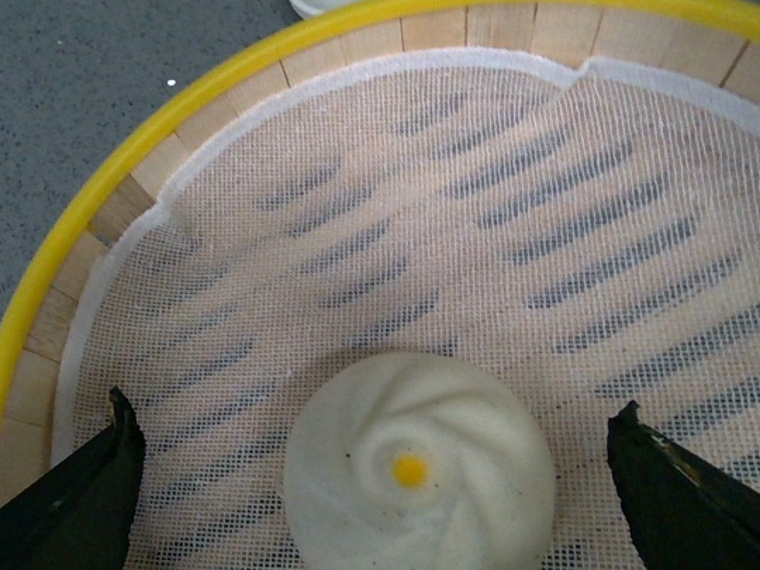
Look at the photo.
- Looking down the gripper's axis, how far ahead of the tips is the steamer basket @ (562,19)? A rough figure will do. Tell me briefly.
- 83 mm forward.
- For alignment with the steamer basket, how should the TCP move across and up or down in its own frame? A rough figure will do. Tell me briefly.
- 53 mm to the right and 64 mm up.
